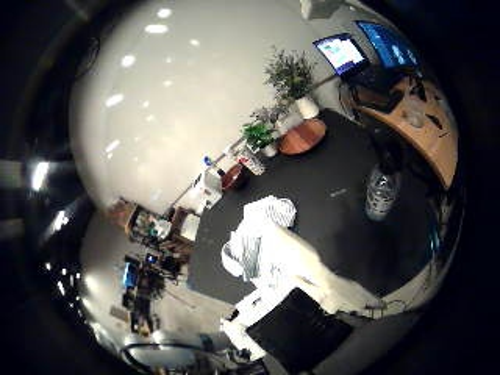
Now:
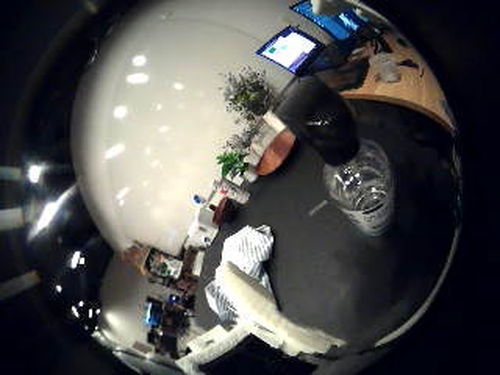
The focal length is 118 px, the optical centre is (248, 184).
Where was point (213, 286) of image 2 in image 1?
[228, 248]
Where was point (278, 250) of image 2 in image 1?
[299, 220]
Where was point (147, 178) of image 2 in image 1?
[151, 131]
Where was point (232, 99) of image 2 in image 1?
[273, 73]
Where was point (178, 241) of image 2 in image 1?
[168, 201]
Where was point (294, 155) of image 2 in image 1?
[319, 145]
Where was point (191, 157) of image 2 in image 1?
[208, 117]
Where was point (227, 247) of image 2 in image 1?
[249, 211]
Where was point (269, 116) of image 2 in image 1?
[302, 102]
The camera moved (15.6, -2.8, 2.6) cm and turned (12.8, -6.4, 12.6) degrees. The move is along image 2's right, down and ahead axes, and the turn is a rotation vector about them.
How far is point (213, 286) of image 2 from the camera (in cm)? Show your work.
Same point in image 1: (228, 248)
Lens distortion: too large to triangulate
Depth ≈ 34.0 cm
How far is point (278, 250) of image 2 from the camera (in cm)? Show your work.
Same point in image 1: (299, 220)
Lens distortion: too large to triangulate
Depth ≈ 28.5 cm
